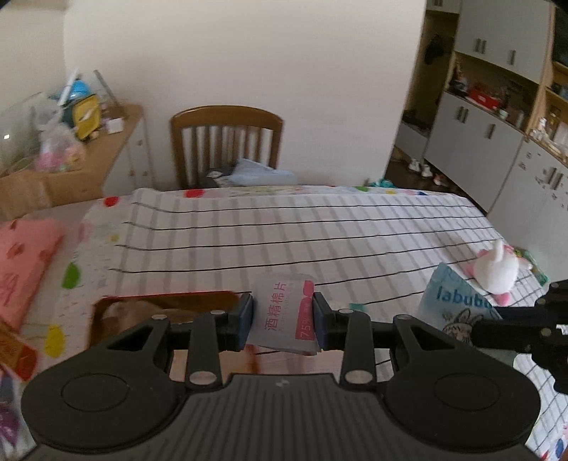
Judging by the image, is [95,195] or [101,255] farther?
[95,195]

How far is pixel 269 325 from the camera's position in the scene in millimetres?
132

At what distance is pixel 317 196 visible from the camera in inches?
22.20

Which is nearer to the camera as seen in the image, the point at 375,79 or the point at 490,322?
the point at 490,322

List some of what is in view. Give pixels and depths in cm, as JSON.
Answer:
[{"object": "flat alcohol-wipe packet", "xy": [284, 316], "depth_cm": 13.7}]

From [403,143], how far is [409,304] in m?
2.921

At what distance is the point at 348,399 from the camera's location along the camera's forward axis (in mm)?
50

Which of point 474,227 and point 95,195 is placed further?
point 474,227

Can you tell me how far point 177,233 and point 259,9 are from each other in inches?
37.09

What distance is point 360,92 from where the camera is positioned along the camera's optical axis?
43.51 inches

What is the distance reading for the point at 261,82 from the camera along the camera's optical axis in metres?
0.978

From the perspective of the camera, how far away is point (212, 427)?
0.136 ft

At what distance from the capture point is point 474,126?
1.755 meters

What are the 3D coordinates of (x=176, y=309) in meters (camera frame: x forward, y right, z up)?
(0.288, -0.123, -0.087)

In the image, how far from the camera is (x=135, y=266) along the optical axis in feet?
1.200

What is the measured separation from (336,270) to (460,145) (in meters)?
2.385

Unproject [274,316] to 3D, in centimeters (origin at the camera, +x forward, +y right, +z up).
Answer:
(13.6, -0.4, -4.2)

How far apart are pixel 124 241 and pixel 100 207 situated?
0.509 feet
